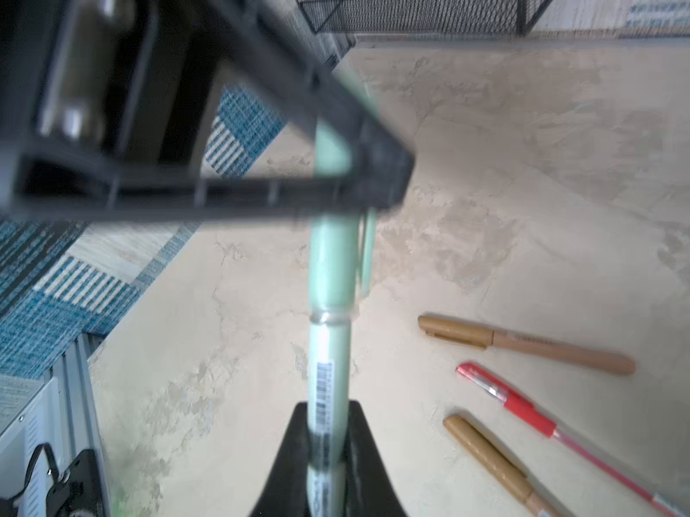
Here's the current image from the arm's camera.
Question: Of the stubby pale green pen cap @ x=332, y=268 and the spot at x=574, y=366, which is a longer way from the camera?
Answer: the spot at x=574, y=366

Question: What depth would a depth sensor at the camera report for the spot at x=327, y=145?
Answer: 7.1 centimetres

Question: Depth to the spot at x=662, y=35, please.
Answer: 32.7 centimetres

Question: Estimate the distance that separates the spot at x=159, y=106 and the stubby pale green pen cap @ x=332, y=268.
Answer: 5.3 centimetres

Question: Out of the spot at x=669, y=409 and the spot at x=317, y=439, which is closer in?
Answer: the spot at x=317, y=439

